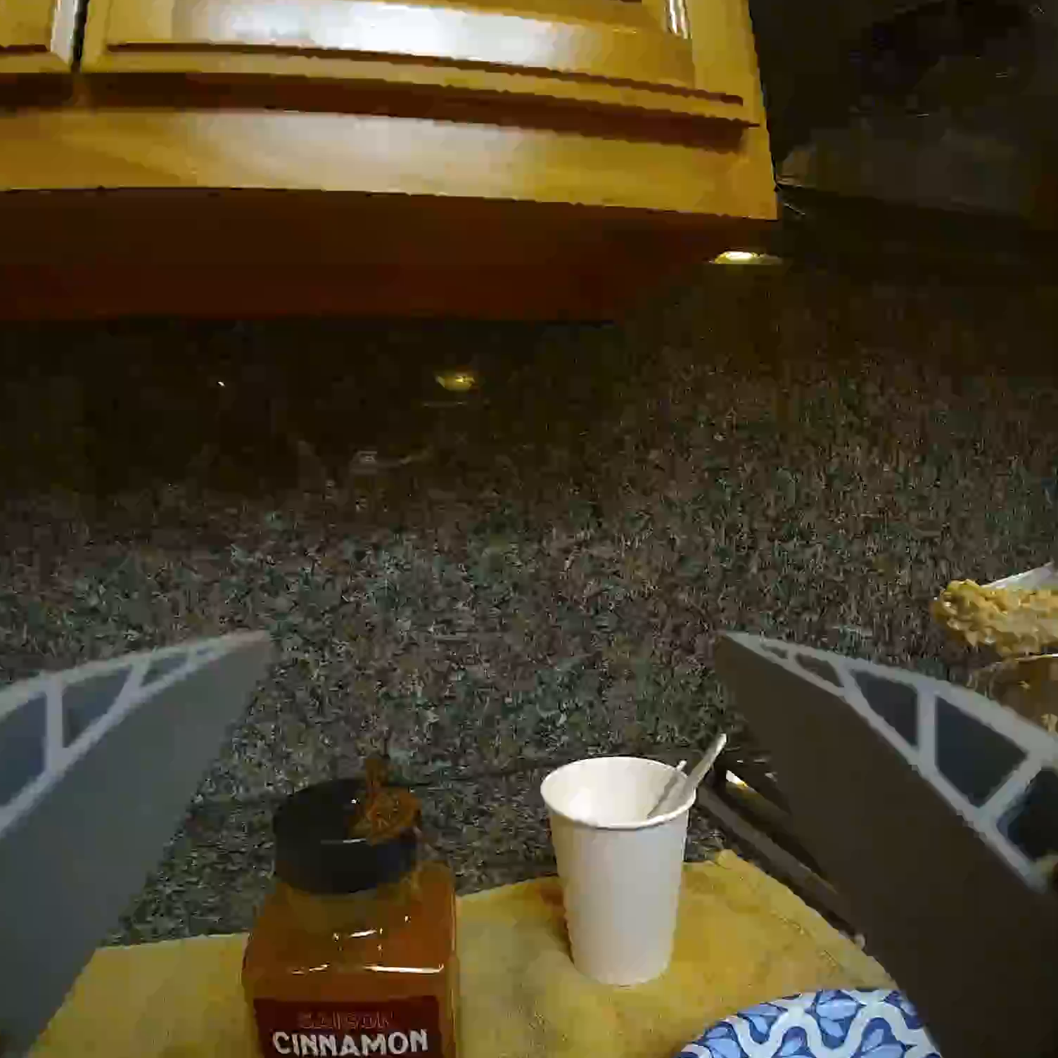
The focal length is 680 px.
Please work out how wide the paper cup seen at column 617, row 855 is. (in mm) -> I'd put it at 67 mm.
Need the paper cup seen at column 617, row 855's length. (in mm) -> Looks like 127 mm.
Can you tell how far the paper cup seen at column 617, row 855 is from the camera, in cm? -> The paper cup seen at column 617, row 855 sits about 34.1 cm away.
